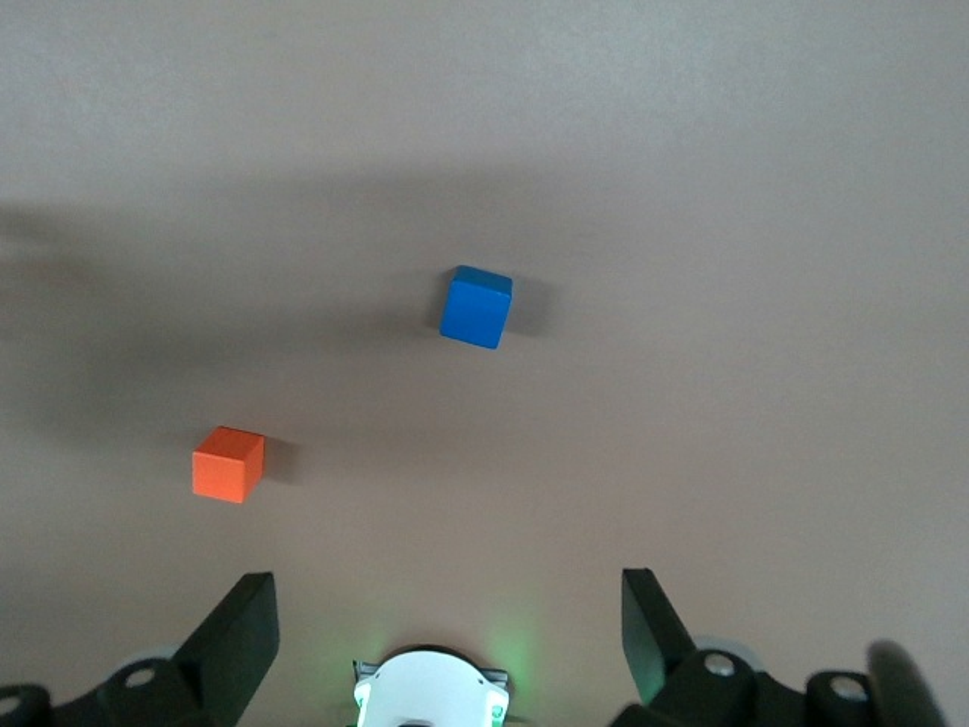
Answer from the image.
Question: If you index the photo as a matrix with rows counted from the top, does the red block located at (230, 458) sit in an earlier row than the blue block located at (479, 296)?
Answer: no

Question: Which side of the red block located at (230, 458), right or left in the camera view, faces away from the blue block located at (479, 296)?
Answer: left

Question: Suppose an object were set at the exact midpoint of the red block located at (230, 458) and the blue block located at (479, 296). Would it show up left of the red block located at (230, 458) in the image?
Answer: no

